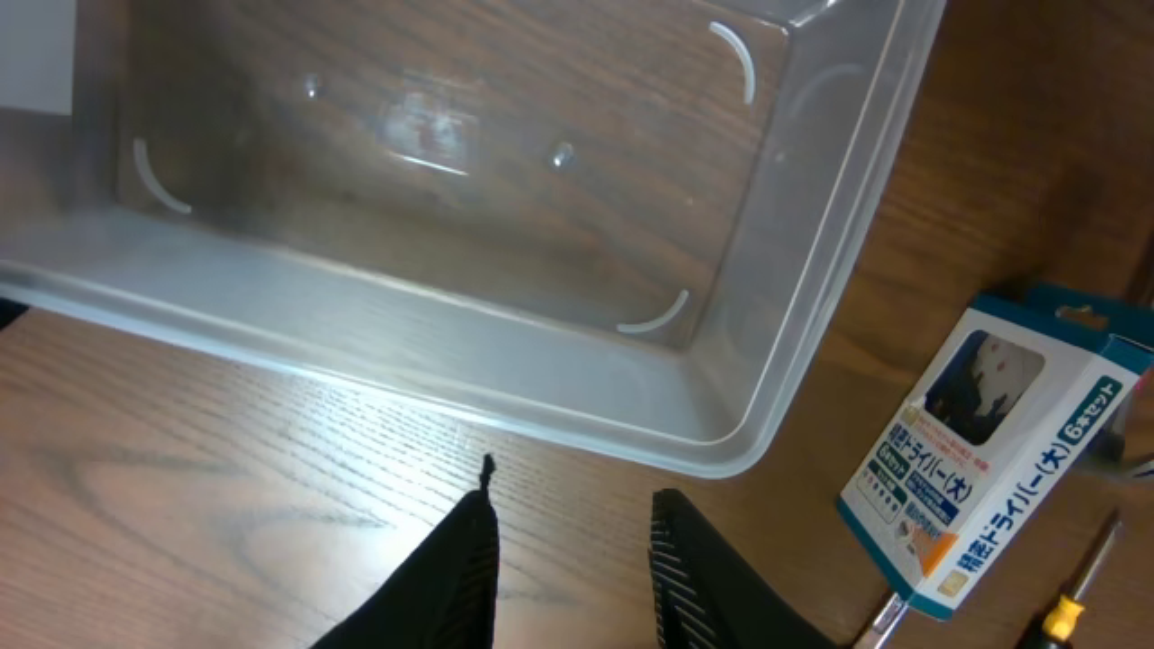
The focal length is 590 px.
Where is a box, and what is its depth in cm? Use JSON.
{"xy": [1043, 359], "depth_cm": 23.2}
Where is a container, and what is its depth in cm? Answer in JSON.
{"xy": [494, 208], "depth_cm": 27.9}
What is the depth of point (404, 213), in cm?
28.1
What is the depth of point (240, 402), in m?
0.307
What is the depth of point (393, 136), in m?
0.272
